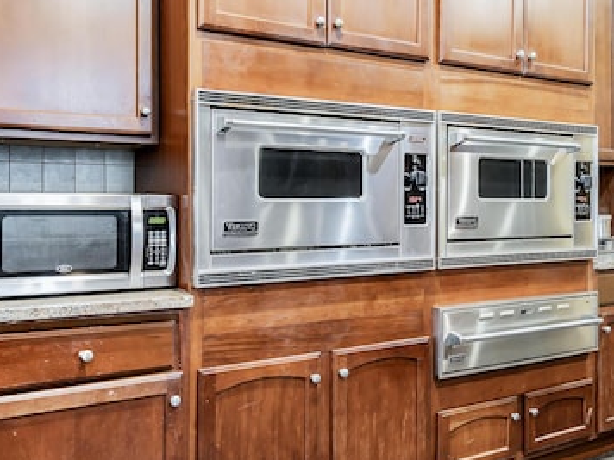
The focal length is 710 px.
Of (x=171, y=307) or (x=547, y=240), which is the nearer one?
(x=171, y=307)

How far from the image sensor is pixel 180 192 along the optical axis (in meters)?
2.15

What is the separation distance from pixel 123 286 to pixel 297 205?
0.55 m

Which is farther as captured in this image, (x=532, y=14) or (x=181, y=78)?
(x=532, y=14)

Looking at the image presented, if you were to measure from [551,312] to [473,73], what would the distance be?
0.98m

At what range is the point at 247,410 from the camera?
2.16 meters

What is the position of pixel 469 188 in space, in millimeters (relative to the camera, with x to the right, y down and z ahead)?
(587, -149, 2524)

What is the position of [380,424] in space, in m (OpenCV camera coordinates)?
(0.25, 0.65, 2.38)

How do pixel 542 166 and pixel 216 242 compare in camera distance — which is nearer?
pixel 216 242

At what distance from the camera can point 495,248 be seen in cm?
259

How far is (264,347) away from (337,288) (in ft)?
0.99

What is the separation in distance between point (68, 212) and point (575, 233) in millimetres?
1888

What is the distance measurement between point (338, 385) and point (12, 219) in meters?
1.06

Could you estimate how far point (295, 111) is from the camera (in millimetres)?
2192

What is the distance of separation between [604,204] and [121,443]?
2.58 m

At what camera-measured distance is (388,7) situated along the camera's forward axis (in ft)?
7.78

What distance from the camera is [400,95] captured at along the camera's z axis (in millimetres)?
2408

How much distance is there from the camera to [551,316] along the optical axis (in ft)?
8.91

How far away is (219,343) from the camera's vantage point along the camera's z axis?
2133 millimetres

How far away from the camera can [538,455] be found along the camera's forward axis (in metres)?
2.77

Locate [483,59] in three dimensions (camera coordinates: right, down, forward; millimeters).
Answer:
(646, -625, 2553)
